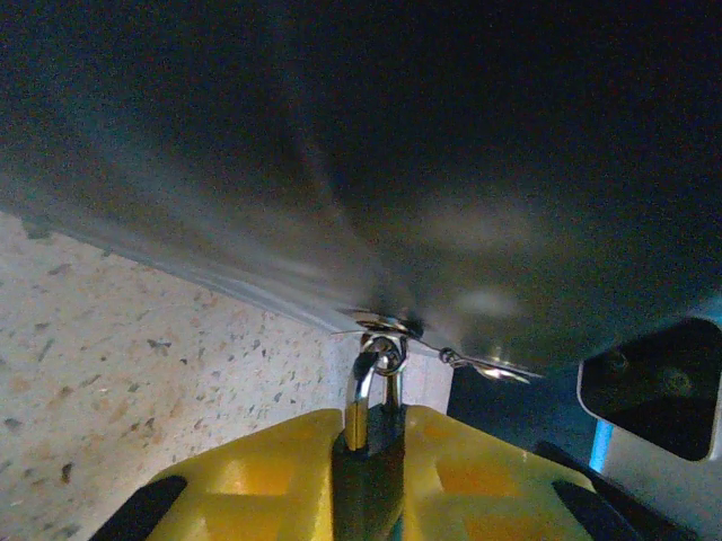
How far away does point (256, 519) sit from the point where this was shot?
Approximately 5.8 cm

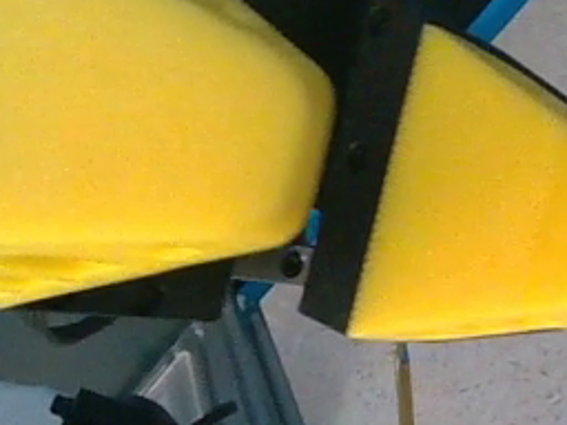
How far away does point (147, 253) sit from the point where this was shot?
Approximately 7.7 cm

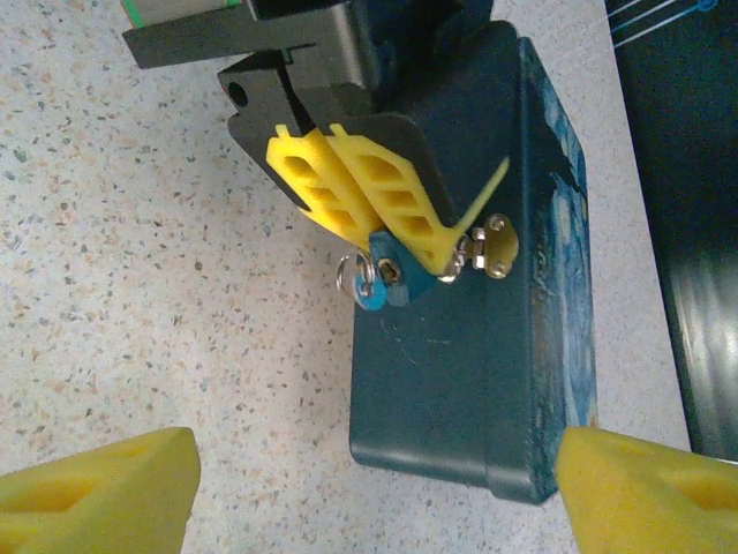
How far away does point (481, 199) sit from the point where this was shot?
Approximately 12.1 cm

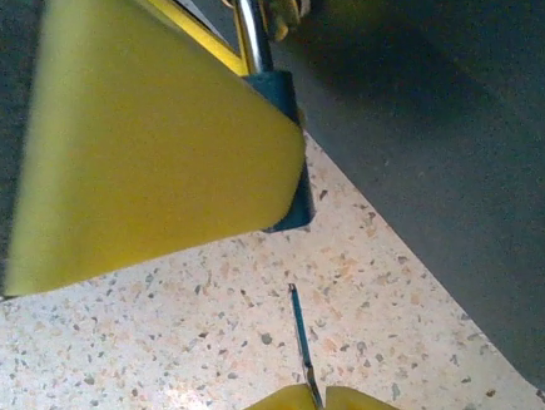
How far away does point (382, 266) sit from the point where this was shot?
Approximately 14.1 cm

